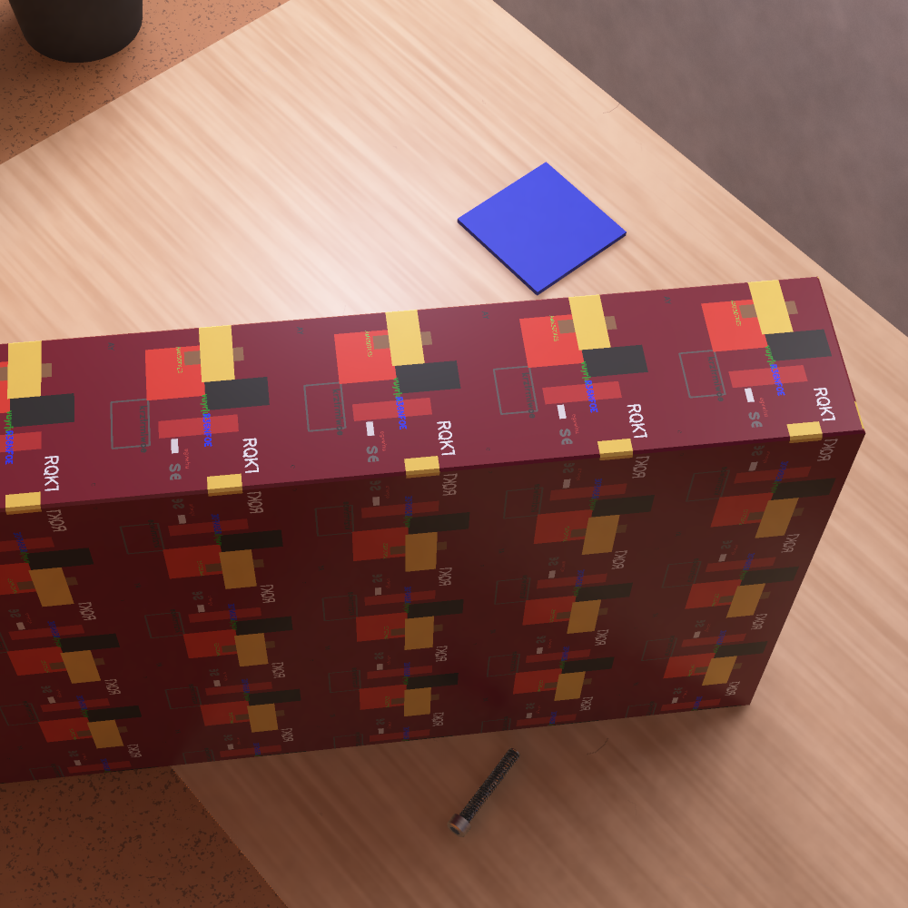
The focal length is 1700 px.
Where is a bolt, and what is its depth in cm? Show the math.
Location: (482, 794)
Opposite edges: (453, 833), (515, 750)
Apparent span = sqrt((515 - 453)**2 + (833 - 750)**2) = 104 px
Actual span ~ 3.8 cm
Depth = focal length * actual span / apparent span = 1700 * 3.8 / 104 = 62.1 cm
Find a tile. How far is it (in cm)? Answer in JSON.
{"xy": [541, 228], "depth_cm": 75.1}
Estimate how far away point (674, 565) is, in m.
0.530
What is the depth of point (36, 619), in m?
0.508
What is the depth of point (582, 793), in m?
0.613
